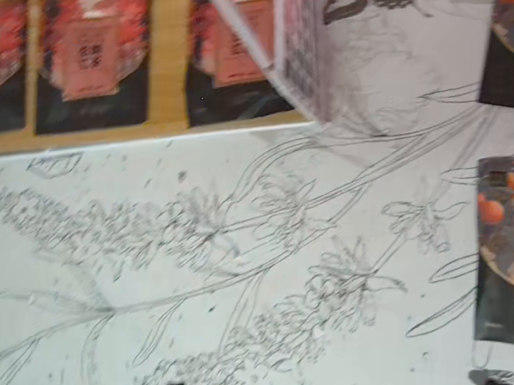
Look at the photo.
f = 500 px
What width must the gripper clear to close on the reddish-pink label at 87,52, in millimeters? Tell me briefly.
The breadth of the reddish-pink label at 87,52 is about 37 mm.
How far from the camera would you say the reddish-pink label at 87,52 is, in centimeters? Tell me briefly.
The reddish-pink label at 87,52 lies at roughly 32.6 cm from the camera.
